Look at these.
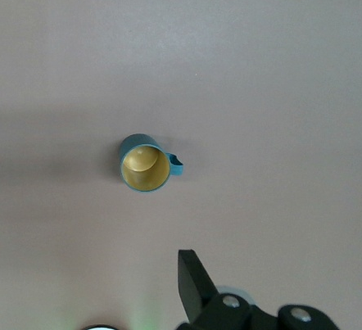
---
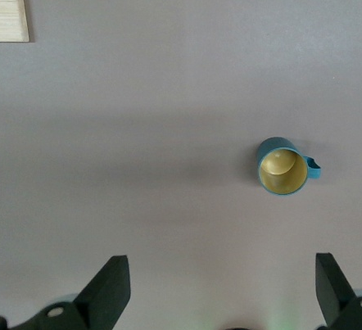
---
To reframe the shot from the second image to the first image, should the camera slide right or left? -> right
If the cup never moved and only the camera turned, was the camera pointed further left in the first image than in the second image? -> no
